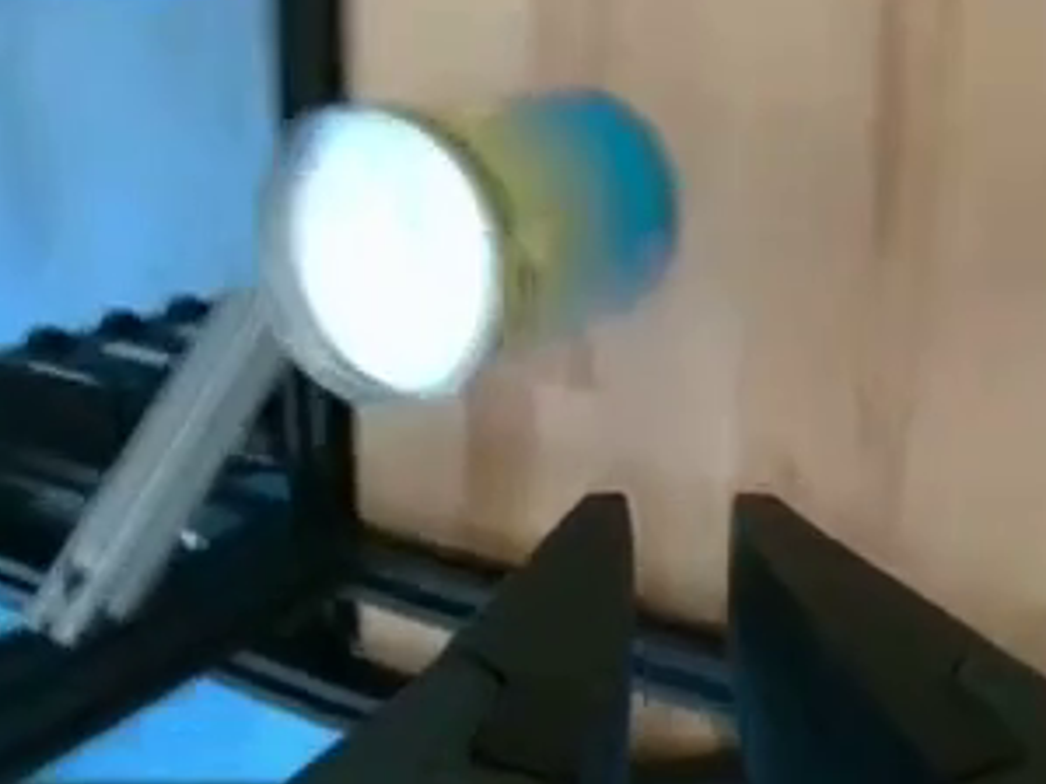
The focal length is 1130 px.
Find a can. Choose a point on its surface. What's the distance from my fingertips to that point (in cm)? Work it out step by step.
Where the fingertips would meet: at (697, 540), depth ≈ 10.9 cm
Can: at (467, 232), depth ≈ 23.6 cm
Forward = object depth - fingertip depth = 23.6 - 10.9 = 12.7 cm
Right of the fingertips ≈ -3.6 cm
Down from the fingertips ≈ -4.3 cm
Total distance = √(forward² + right² + down²) = √(12.7² + (-3.6)² + (-4.3)²) = 13.9 cm
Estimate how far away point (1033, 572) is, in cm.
29.1
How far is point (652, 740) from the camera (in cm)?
34.9
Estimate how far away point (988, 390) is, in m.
0.286
